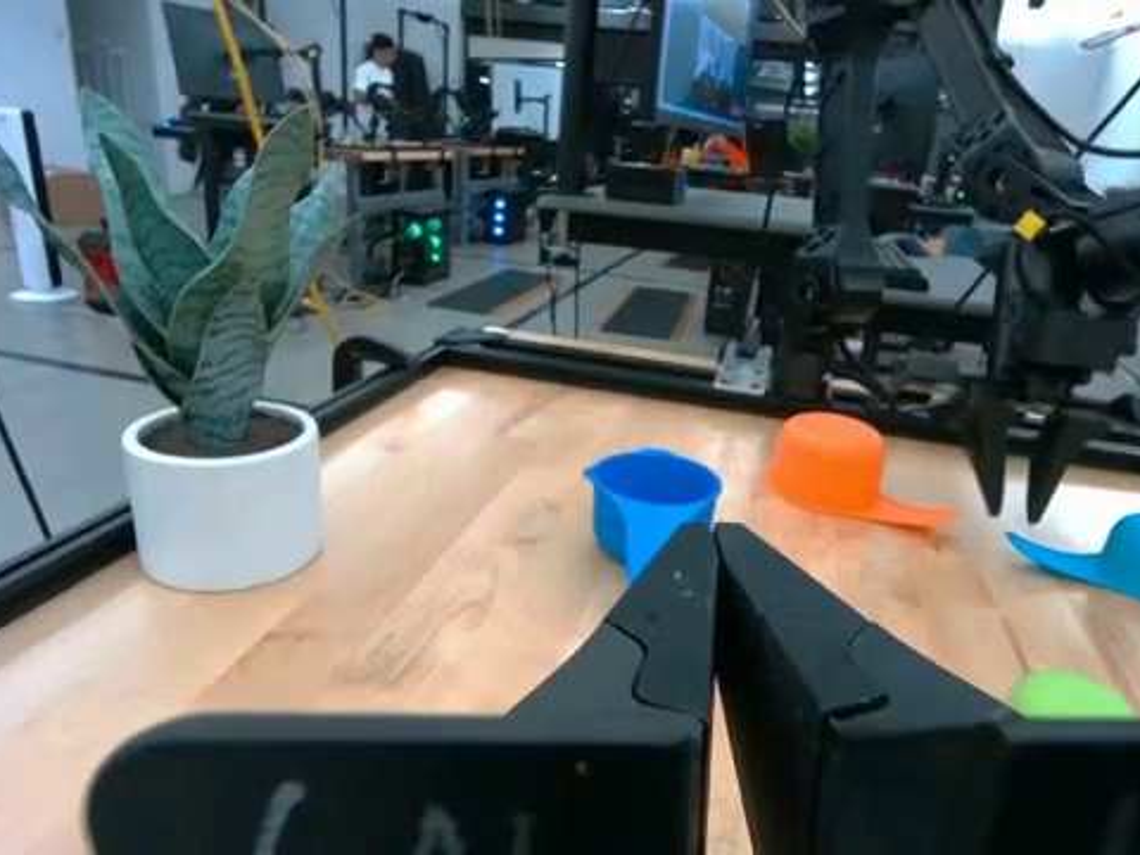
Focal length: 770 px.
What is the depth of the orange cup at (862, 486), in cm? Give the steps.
Actual size ≈ 6.5 cm
Edges: (856, 517), (873, 431)
Size in the image = √((873 − 856)² + (517 − 431)²) = 88 px
Distance = focal length × actual size ÷ size in the image = 770 × 6.5 ÷ 88 = 56.9 cm
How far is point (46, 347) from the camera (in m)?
3.215
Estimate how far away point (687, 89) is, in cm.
117.4
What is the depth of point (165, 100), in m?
4.741
